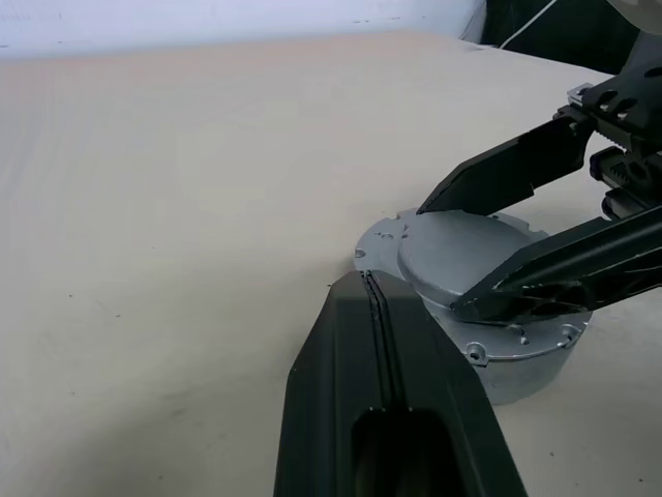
Tell me which of the point at column 630, row 273 and the point at column 370, row 286 is more distant from the lens.
A. the point at column 630, row 273
B. the point at column 370, row 286
Answer: A
For this image, determine the depth of the point at column 591, row 119.
A. 77 mm
B. 160 mm
Answer: B
Between the point at column 384, row 264 and the point at column 446, row 280, what's the distance?
A. 6 mm
B. 27 mm
C. 13 mm
D. 3 mm
Answer: B
Now determine: the point at column 647, row 317 or the point at column 384, row 264, which is farther from the camera?
A. the point at column 384, row 264
B. the point at column 647, row 317
Answer: B
Give the depth of the point at column 446, row 280 relative to the camera.
A. 142 mm
B. 1210 mm
C. 291 mm
D. 593 mm
Answer: A
Let me know the depth of the point at column 391, row 268.
A. 86 mm
B. 159 mm
Answer: B
